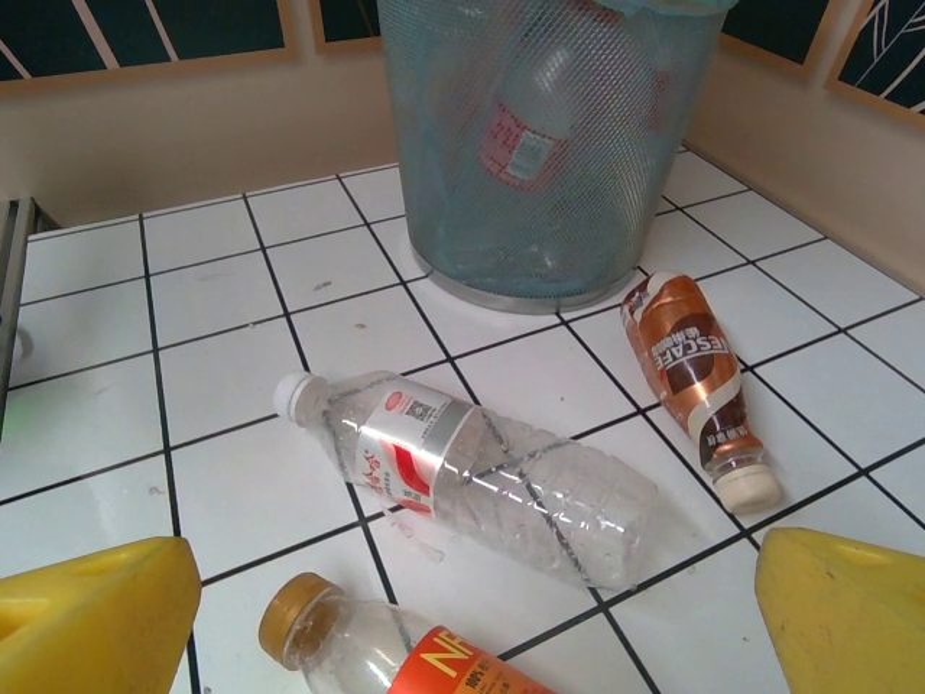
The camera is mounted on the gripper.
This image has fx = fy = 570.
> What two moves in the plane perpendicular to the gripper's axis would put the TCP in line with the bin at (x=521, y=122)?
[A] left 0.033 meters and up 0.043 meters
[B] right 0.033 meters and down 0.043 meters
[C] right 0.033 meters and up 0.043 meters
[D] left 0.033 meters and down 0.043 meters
[C]
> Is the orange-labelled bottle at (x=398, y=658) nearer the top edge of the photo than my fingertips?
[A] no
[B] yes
[A]
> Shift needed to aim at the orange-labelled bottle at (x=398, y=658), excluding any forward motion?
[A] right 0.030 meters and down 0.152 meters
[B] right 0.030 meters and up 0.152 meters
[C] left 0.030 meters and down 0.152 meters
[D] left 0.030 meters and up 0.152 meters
[C]
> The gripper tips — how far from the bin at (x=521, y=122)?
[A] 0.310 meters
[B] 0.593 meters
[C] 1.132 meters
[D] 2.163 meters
[A]
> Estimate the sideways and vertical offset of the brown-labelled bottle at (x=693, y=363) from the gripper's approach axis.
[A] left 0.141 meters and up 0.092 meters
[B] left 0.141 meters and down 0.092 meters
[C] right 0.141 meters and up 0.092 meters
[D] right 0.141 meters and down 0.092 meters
[D]
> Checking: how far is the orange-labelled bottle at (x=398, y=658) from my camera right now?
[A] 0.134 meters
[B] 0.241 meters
[B]
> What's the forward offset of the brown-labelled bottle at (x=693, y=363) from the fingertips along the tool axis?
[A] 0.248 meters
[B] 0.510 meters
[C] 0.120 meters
[A]
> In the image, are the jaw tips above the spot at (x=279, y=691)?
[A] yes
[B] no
[A]
